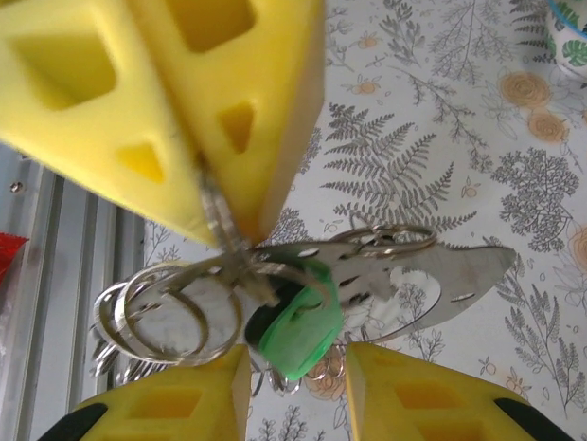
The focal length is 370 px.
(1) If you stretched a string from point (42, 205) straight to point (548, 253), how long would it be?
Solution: 14.7 inches
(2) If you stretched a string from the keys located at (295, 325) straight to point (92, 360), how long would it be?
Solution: 8.1 inches
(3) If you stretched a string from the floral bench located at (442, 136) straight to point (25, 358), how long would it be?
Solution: 13.2 inches
